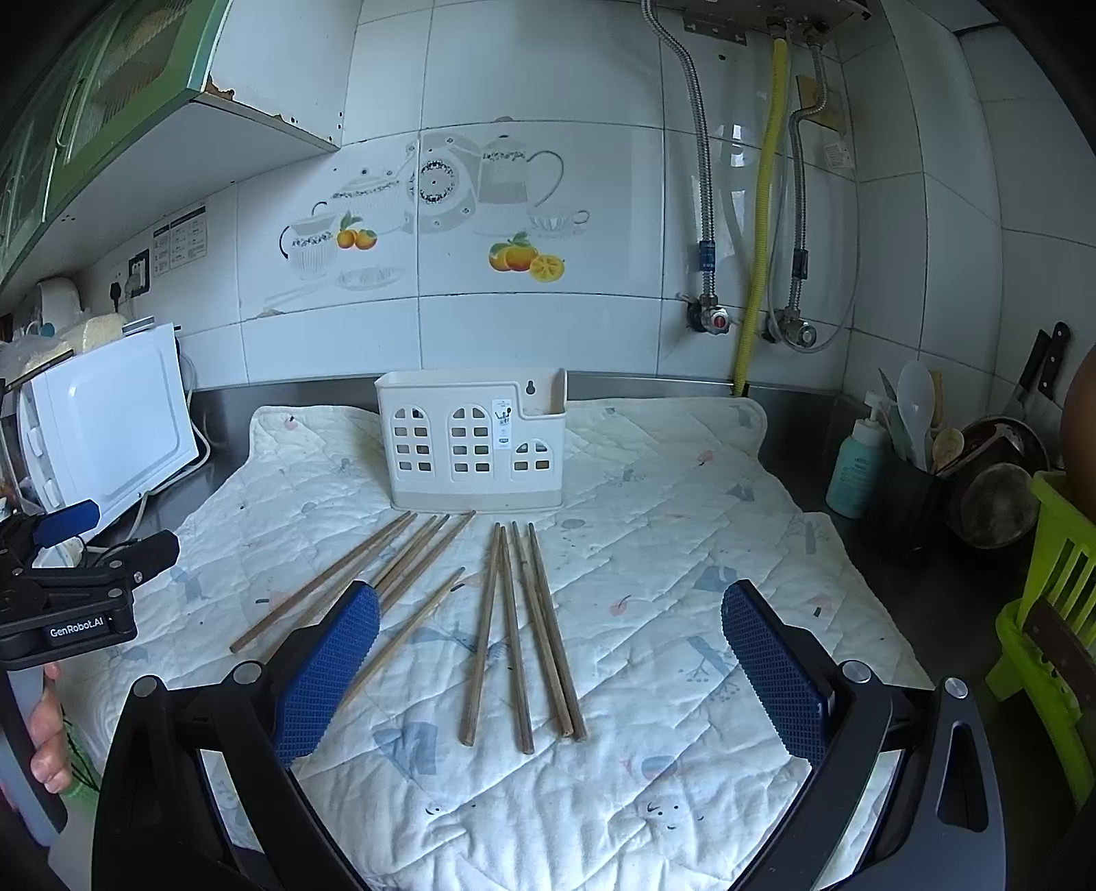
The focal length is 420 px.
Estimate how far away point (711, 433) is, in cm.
56.4
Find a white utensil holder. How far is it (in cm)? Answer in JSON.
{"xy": [470, 441], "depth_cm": 41.6}
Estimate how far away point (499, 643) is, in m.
0.286
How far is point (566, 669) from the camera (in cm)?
25.8
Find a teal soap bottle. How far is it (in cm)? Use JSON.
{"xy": [857, 465], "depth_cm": 42.0}
